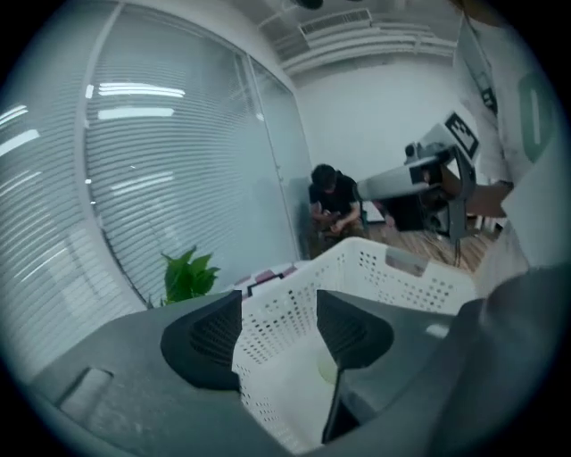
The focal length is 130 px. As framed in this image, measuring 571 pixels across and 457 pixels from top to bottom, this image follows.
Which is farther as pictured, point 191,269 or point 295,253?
point 295,253

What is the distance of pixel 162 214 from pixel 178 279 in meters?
0.282

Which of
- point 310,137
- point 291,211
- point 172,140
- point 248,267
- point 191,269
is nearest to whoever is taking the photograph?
point 191,269

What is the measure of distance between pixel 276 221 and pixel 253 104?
0.940 m

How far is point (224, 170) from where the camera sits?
2.046 feet

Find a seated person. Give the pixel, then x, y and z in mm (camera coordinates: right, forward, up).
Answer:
(335, 210), at (507, 1308, 172)

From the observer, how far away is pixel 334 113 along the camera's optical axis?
1.632 metres

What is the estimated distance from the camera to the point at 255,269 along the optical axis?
0.813 m

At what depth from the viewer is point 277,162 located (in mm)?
1089

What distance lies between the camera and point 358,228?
3.643 ft

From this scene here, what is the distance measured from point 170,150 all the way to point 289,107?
5.471ft

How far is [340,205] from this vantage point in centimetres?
126.4

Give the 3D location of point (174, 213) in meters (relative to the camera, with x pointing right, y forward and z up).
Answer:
(-0.408, 0.416, 0.050)

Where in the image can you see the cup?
(328, 365)

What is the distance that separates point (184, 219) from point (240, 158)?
47.5cm

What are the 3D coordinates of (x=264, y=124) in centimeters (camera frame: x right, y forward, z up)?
(-16.3, 92.5, 82.8)

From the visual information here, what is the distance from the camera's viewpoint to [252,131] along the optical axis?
80.8 cm

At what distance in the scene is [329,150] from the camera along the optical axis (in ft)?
6.041

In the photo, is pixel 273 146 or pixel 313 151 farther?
pixel 313 151
